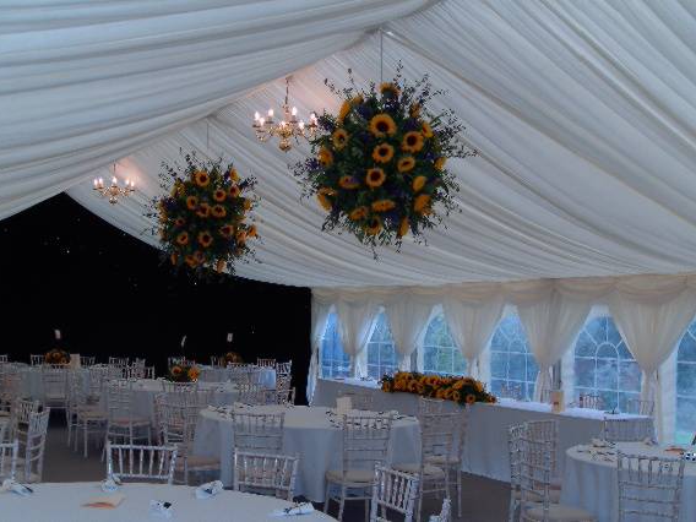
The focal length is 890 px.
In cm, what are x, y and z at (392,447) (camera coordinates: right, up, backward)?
(40, -169, -803)

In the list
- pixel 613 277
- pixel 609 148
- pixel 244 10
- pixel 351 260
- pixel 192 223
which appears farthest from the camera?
pixel 351 260

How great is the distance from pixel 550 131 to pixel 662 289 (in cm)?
463

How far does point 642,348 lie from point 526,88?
5480 mm

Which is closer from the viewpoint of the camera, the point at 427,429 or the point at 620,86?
the point at 620,86

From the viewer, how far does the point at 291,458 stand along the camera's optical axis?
213 inches

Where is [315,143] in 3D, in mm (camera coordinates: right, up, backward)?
(-201, 723, -5487)

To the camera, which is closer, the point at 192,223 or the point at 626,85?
the point at 626,85

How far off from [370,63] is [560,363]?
234 inches

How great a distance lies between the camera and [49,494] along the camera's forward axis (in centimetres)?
456

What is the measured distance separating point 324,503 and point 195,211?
2.88 m

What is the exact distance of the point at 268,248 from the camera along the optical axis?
1330 cm

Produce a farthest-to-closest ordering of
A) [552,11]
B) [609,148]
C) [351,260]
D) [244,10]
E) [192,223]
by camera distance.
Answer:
1. [351,260]
2. [192,223]
3. [609,148]
4. [552,11]
5. [244,10]

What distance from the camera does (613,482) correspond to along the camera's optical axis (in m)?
6.09

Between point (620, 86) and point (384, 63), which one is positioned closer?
point (620, 86)

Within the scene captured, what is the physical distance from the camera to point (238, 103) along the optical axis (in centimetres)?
918

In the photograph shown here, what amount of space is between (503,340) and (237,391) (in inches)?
155

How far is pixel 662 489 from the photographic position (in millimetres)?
5786

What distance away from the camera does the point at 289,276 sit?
1547cm

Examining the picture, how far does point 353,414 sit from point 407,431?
0.59 metres

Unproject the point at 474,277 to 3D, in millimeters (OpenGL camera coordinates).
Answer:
(1696, -221, -11898)

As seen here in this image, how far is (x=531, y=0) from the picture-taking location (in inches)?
191

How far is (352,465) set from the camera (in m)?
7.53
